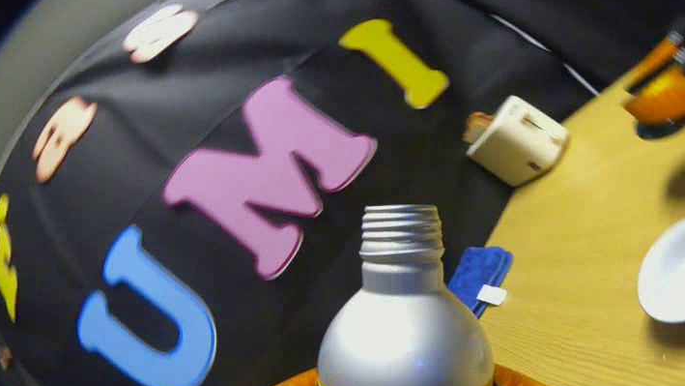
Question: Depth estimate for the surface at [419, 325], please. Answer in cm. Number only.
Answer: 7.8

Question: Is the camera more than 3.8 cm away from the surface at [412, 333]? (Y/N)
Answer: Y

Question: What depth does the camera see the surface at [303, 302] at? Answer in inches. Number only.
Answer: 21.4

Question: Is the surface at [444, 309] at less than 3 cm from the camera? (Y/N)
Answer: N

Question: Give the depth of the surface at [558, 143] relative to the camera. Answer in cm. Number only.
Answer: 52.1

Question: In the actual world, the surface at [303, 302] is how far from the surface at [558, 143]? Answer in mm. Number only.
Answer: 631

